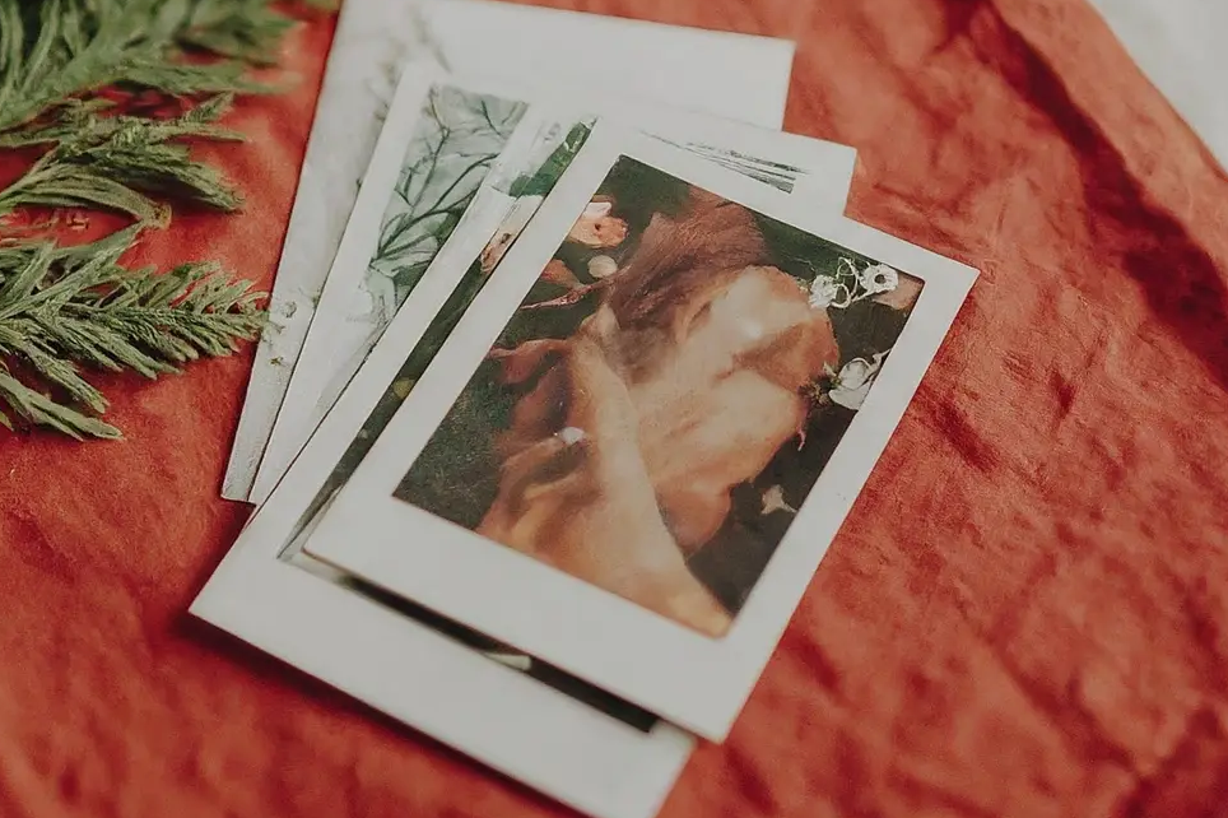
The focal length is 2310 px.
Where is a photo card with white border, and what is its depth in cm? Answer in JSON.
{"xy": [428, 646], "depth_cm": 28.6}
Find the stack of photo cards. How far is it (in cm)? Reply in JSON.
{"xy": [564, 384], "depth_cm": 30.3}
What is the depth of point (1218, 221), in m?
0.316
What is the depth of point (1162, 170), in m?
0.320
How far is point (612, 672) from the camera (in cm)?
28.3
